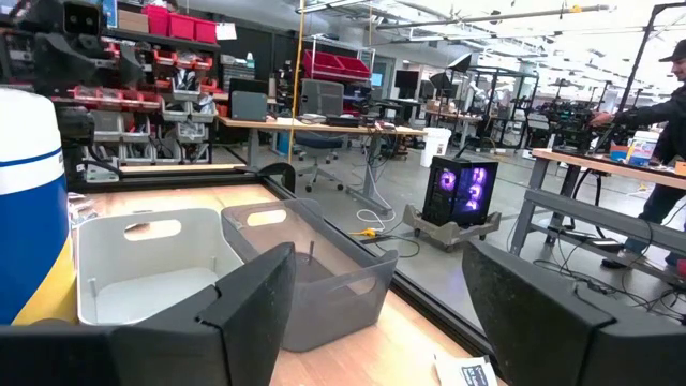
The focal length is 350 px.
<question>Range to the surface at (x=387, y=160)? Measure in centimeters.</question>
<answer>I'd say 441.3 cm.</answer>
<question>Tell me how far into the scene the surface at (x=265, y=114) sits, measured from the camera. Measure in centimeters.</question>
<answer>It's about 222.6 cm away.</answer>
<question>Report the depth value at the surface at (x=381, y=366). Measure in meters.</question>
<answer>Looks like 0.335 m.</answer>
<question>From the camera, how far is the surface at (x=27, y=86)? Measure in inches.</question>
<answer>That's 17.5 in.</answer>
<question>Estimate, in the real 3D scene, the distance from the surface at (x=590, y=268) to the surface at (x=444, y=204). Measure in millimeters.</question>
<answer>Roughly 1037 mm in a straight line.</answer>
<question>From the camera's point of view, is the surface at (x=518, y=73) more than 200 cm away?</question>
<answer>yep</answer>
